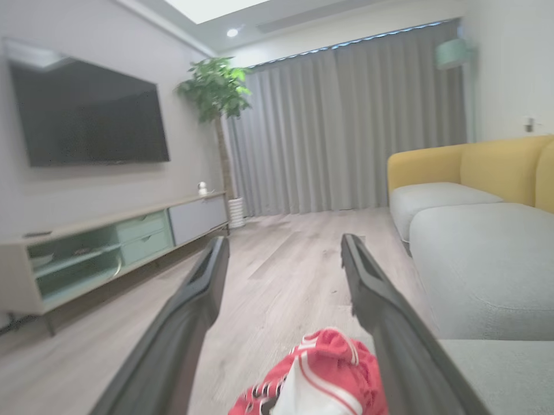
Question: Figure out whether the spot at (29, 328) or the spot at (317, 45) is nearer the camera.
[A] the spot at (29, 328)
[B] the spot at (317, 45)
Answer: A

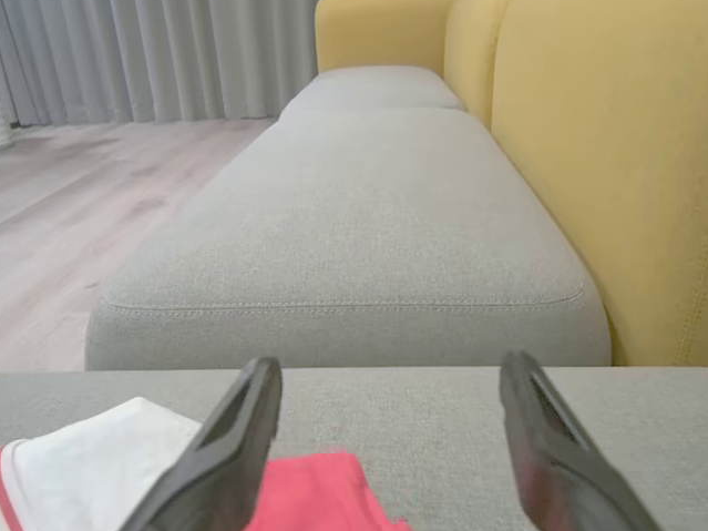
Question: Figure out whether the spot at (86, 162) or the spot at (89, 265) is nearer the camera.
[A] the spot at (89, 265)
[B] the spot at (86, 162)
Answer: A

